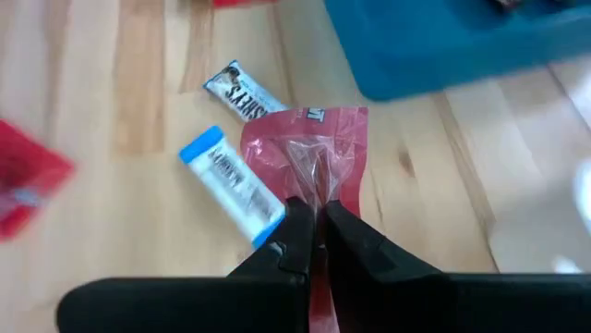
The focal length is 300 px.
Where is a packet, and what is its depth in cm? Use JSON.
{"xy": [233, 86], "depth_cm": 22.7}
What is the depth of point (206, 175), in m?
0.203
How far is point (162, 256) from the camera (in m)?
0.195
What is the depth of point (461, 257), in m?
0.193
